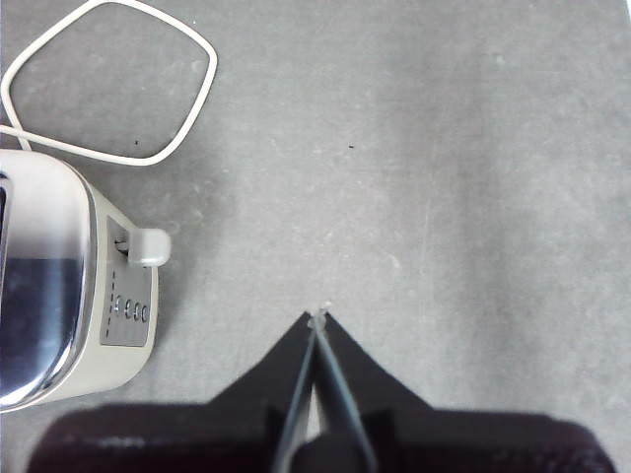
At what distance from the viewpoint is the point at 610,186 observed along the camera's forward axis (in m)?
0.511

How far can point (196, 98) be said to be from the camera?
0.482 m

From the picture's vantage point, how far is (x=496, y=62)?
537 millimetres

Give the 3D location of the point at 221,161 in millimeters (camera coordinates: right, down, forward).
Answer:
(-108, -78, 468)

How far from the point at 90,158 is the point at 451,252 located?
38.4 centimetres

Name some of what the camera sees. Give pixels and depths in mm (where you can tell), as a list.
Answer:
- white power cord (136, 161)
- toaster (69, 297): 249 mm

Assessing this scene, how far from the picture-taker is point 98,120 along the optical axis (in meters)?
0.464

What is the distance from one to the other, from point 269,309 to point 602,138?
1.427ft

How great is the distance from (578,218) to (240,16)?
445 mm

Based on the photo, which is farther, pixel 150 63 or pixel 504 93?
pixel 504 93

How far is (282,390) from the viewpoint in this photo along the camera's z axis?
84mm

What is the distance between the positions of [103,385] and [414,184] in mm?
347

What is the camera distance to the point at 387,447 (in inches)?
2.36

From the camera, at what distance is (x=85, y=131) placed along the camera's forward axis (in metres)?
0.460

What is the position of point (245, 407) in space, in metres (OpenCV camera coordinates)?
(-0.011, 0.023, 0.060)

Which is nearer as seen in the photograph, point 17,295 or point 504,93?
point 17,295

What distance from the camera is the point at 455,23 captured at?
0.545 meters

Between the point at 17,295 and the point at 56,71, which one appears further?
the point at 56,71
